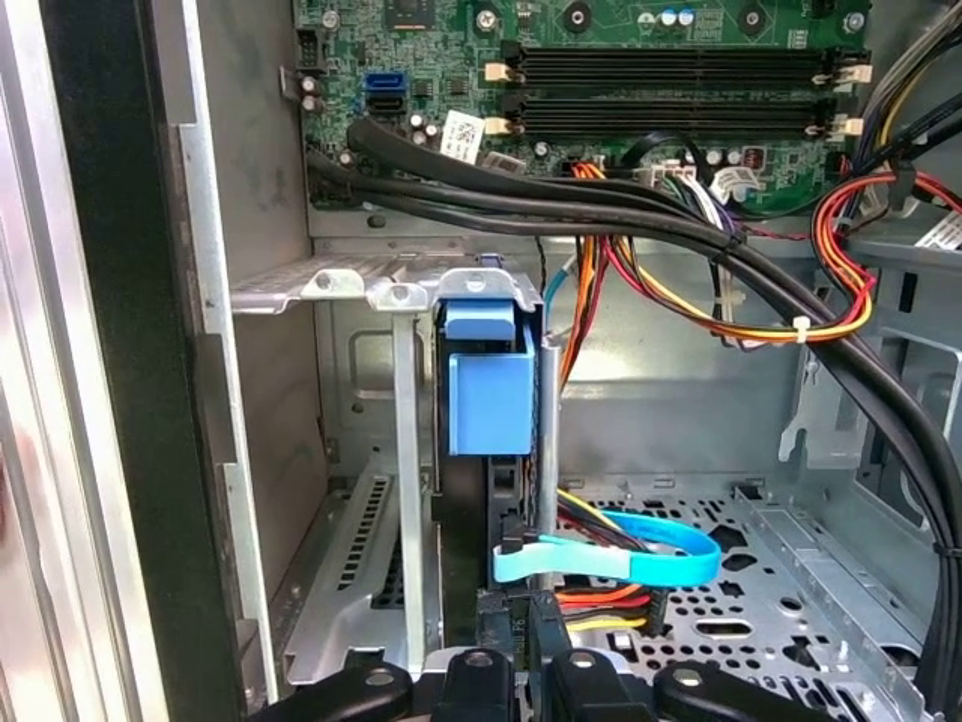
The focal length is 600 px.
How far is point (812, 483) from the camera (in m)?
0.30
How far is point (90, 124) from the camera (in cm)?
11.6
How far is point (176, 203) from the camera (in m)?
0.12
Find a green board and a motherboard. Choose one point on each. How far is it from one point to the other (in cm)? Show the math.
Green board: pixel (442, 56), depth ~ 25.4 cm
Motherboard: pixel (565, 81), depth ~ 25.3 cm
Difference across the image ~ 5.4 cm
Depth difference = 25.4 - 25.3 = 0.1 cm
Total distance = sqrt(difference across the image**2 + depth difference**2) = sqrt(5.4**2 + 0.1**2) = 5.4 cm
